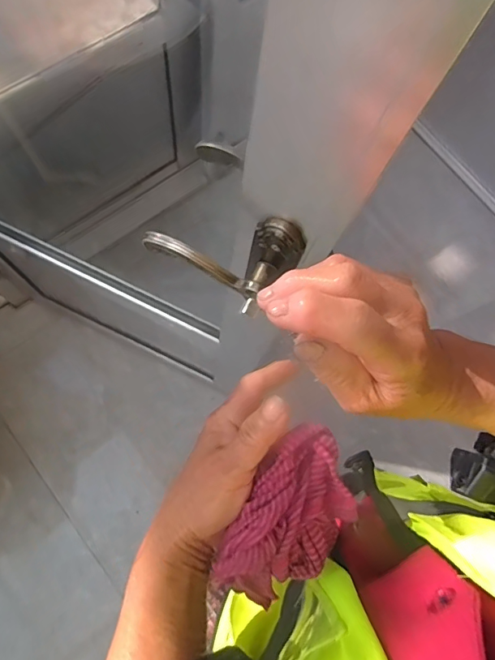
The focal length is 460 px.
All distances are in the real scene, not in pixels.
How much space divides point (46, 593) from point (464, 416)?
1.21 m

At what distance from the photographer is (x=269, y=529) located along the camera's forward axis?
26.9 centimetres

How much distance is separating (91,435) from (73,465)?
0.278 ft

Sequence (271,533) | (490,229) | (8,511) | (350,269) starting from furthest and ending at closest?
(490,229) → (8,511) → (271,533) → (350,269)

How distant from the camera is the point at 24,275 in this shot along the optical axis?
1097mm

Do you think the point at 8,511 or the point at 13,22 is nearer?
the point at 8,511

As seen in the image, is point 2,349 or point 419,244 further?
point 419,244

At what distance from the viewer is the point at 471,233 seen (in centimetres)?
160.7

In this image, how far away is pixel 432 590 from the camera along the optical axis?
0.24m

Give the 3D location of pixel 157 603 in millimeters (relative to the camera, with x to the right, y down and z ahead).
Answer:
(-54, 164, 276)

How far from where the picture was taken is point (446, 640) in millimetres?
205

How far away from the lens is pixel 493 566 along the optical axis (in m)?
0.24

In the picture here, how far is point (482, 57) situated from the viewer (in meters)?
1.30

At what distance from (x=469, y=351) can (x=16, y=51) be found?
195.8 cm

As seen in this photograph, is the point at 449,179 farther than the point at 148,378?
Yes

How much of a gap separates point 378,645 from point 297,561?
0.07 meters

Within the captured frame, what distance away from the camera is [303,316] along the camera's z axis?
209 millimetres

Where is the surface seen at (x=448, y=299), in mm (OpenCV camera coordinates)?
(727, -110, 1671)

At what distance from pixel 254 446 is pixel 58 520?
109.6 centimetres

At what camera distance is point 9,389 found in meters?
1.26

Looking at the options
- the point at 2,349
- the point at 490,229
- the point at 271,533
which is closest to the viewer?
the point at 271,533

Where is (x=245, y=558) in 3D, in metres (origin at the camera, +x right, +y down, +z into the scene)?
(-0.001, 0.133, 0.270)

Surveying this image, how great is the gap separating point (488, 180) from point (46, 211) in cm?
146.0
